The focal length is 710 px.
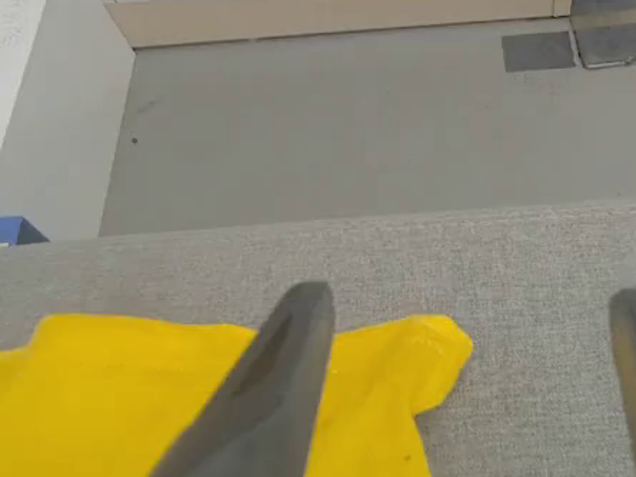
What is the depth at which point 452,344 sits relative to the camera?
0.209 m

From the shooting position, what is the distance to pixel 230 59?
2.571ft

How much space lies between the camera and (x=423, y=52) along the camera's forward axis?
0.730m

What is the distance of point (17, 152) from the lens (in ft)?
1.987

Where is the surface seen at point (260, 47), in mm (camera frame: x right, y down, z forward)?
(-58, -206, 783)

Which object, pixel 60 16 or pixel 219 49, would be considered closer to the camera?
pixel 60 16

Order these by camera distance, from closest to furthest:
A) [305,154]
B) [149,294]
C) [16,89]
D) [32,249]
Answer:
[149,294]
[32,249]
[16,89]
[305,154]

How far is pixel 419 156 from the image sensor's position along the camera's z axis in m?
0.663

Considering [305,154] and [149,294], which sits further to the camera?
[305,154]

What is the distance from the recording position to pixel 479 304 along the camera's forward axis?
8.76 inches

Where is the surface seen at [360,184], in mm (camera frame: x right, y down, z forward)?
(42, -50, 661)

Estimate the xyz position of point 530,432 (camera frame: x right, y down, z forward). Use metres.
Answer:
(0.061, 0.056, 0.194)

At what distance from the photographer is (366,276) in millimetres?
239

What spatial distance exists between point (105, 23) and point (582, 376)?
678 millimetres

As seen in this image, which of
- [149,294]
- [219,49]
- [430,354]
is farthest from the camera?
[219,49]

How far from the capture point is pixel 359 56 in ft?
2.443

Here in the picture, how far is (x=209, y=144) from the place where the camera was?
0.731 meters

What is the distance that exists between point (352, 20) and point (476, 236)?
0.561 metres

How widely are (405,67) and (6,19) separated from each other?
362 millimetres

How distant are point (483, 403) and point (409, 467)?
30 millimetres

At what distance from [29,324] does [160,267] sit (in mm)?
46

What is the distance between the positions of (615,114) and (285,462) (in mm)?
636

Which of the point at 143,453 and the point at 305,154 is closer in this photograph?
the point at 143,453
